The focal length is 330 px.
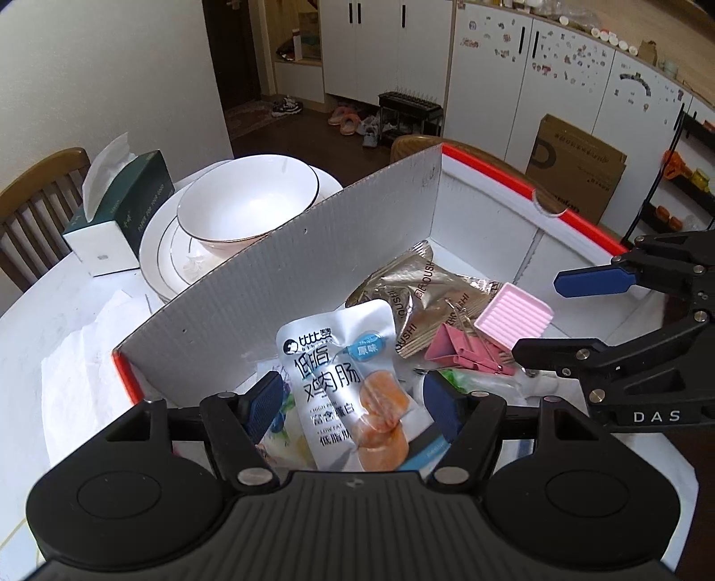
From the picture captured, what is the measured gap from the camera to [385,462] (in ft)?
0.49

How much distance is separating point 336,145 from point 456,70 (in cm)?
89.5

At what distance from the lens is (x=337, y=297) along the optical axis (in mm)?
270

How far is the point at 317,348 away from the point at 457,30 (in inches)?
72.20

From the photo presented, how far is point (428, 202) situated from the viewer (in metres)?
0.29

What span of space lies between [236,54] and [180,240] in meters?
2.82

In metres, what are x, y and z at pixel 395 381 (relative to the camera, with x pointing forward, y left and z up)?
(0.183, -0.023, -0.047)

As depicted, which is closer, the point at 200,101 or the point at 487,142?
the point at 200,101

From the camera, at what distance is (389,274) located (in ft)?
0.82

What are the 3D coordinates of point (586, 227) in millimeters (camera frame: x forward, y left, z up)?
(192, -165, 50)

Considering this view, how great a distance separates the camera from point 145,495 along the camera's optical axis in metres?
0.05

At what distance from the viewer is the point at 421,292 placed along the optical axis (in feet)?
0.75

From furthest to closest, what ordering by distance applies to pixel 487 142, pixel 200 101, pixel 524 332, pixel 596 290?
1. pixel 487 142
2. pixel 200 101
3. pixel 524 332
4. pixel 596 290

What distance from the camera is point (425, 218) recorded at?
0.30 meters

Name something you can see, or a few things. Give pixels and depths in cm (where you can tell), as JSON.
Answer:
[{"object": "silver sausage pouch", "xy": [344, 376], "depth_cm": 17.1}, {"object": "tissue box", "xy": [121, 219], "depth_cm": 27.5}, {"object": "table", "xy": [54, 322]}]

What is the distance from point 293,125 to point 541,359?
8.165ft

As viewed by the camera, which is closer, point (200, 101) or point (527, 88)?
point (200, 101)

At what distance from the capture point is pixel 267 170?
0.28 meters
